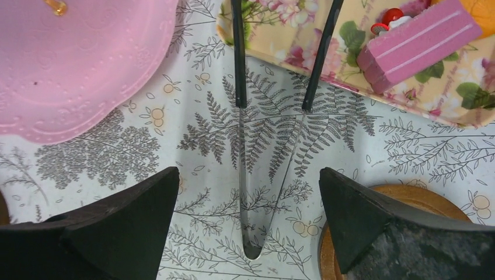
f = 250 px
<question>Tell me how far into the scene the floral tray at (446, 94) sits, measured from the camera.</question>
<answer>The depth of the floral tray is 0.184 m.</answer>
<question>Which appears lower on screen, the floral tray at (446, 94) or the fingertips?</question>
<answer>The fingertips are lower in the camera image.</answer>
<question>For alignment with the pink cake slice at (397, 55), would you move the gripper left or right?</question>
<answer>With the gripper as reference, the pink cake slice sits to the right.</answer>
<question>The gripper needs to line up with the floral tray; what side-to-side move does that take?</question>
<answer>Lining my fingers up with the floral tray takes a sideways move of 0.146 m to the right.</answer>
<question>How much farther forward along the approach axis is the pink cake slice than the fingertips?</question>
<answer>For the fingertips to be even with the pink cake slice, the arm must advance 0.069 m.</answer>
